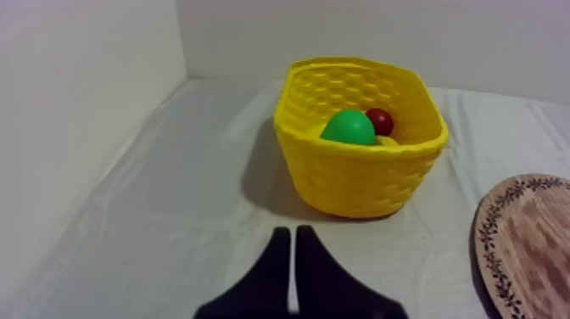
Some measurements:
Which object, the small red fruit at (379, 120) or the basket, has more distance to the camera? Reply in plain English.
Answer: As for the small red fruit at (379, 120) and the basket, the farther away is the small red fruit.
How far are the green fruit at (348, 127) and the basket at (360, 170) from each other? Report lengths in millimetres. Reply in plain English.
Answer: As the crow flies, the green fruit at (348, 127) to the basket is 97 millimeters.
I'm about to grab the basket. How wide is it? Report lengths in millimetres. Reply in plain English.
Answer: Width-wise, the basket comes in at 182 millimeters.
Work out how far the green fruit at (348, 127) is from the camera's viewpoint. Report lengths in millimetres. Reply in plain English.
Answer: The estimated depth of the green fruit at (348, 127) from the camera is 409 millimeters.
